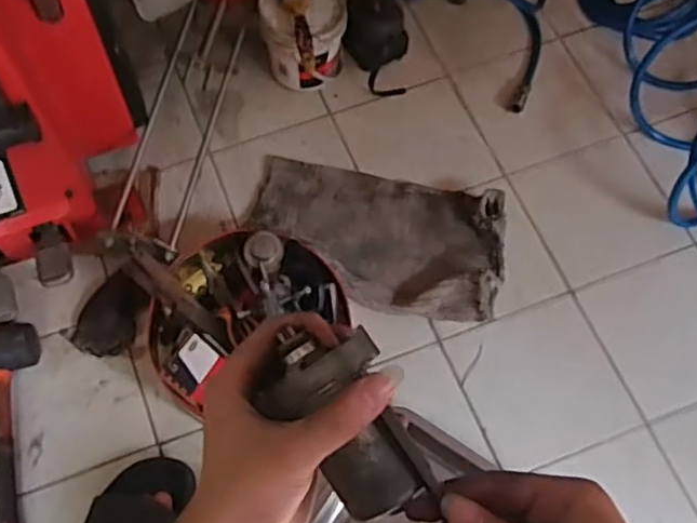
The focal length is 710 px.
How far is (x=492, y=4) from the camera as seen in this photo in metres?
1.215

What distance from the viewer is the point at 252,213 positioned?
40.85 inches

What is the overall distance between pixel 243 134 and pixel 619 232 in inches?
22.49

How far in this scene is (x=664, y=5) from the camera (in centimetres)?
115.6

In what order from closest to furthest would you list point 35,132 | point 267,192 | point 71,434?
point 35,132 < point 71,434 < point 267,192

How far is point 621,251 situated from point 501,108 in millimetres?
277

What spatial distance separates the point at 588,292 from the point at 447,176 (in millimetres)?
262

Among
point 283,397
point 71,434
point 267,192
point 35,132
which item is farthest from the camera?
point 267,192

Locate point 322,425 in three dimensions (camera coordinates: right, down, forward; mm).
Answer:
(-14, 81, 347)

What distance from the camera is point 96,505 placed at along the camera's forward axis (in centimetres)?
82.6

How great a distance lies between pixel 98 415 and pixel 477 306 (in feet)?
1.698

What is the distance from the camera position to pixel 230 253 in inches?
38.21

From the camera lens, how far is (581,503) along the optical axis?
0.341 metres

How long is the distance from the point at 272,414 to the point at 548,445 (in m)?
0.635

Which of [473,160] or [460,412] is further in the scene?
[473,160]

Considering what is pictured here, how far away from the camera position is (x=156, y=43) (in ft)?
3.620

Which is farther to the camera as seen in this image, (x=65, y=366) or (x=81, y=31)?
(x=65, y=366)

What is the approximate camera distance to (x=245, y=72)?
1.109 metres

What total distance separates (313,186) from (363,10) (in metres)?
0.273

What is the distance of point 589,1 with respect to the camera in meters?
1.201

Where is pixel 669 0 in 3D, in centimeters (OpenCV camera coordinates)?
(48.6, -39.6, 115.2)

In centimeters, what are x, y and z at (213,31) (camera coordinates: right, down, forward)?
(-20.2, -33.5, 105.5)
